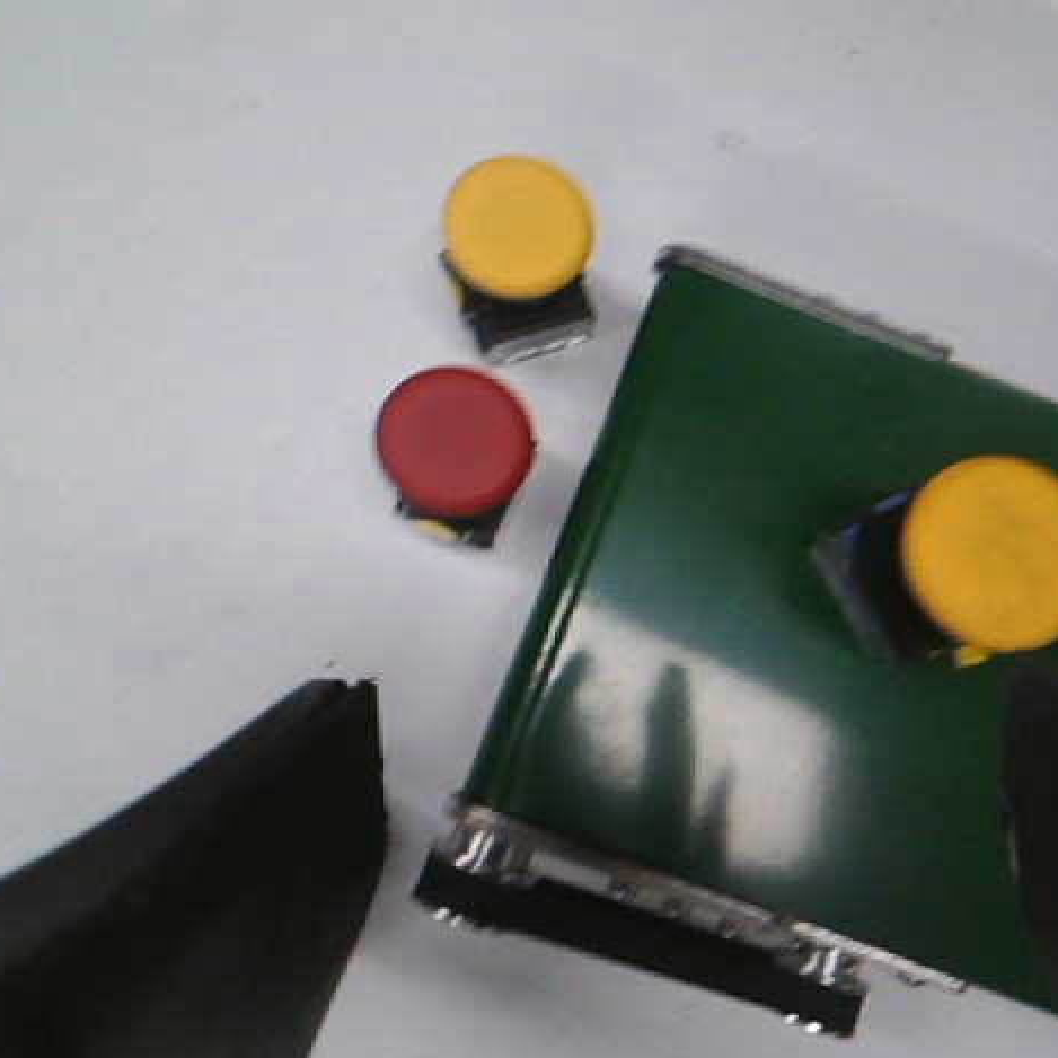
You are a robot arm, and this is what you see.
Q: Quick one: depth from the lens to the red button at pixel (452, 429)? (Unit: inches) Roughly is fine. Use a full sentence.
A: In camera coordinates, the red button at pixel (452, 429) has a depth of 11 in.
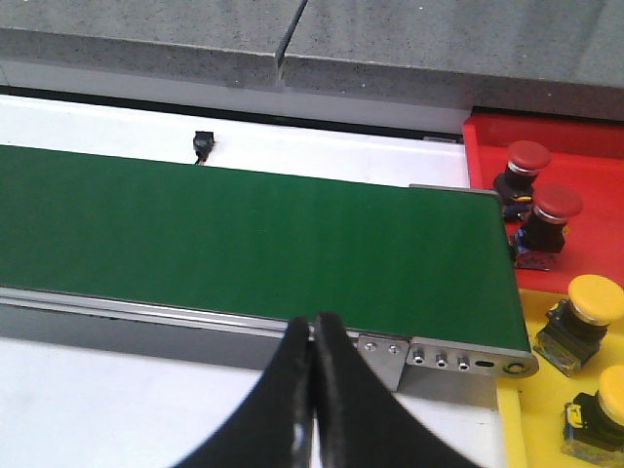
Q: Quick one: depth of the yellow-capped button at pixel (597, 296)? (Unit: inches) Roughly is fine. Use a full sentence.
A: In camera coordinates, the yellow-capped button at pixel (597, 296) has a depth of 13 in.
